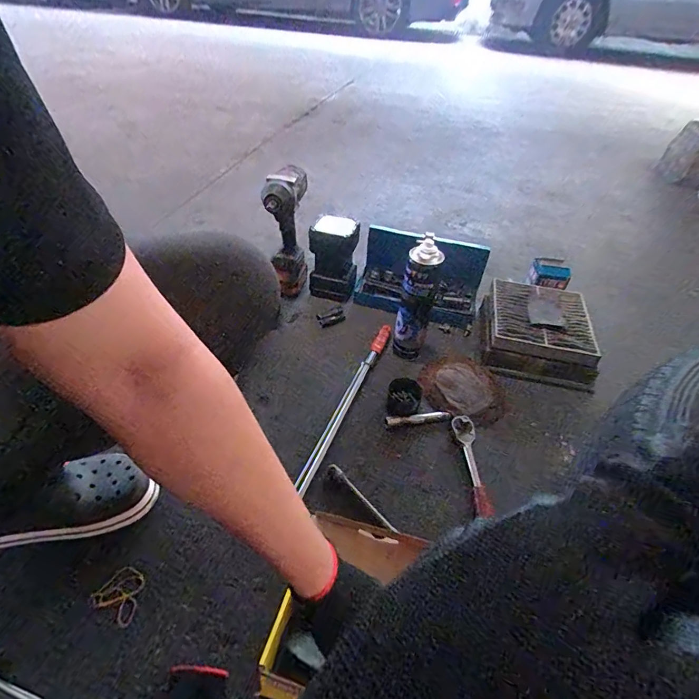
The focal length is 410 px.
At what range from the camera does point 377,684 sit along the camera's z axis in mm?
505

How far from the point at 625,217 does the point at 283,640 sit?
5.237ft

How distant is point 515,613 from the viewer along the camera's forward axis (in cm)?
52.6

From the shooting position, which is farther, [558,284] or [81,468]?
[558,284]

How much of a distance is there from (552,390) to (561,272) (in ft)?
1.272

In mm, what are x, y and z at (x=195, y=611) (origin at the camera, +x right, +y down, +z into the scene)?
(-203, 346, 547)

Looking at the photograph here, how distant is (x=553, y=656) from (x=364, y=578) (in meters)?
0.243

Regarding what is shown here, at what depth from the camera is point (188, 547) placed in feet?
1.916

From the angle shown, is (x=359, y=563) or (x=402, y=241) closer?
(x=359, y=563)

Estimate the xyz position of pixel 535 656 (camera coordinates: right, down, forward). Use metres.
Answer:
(0.219, 0.360, 0.486)

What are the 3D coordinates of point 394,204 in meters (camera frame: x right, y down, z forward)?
(0.156, -0.504, 1.434)

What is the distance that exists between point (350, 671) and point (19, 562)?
441 mm

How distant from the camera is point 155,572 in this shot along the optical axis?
563 mm

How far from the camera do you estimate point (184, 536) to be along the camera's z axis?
590mm

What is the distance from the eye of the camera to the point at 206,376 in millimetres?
313

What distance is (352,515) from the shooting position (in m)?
0.632

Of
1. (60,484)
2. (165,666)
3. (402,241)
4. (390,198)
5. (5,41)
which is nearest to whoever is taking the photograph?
(5,41)

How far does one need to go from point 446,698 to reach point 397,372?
0.510m

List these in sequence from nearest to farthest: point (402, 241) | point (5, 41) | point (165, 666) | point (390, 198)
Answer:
point (5, 41) < point (165, 666) < point (402, 241) < point (390, 198)

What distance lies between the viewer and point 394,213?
1.368 m

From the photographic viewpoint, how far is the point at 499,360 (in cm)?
84.7

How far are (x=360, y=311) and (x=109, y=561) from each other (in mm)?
675

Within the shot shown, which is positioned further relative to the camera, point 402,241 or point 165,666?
point 402,241
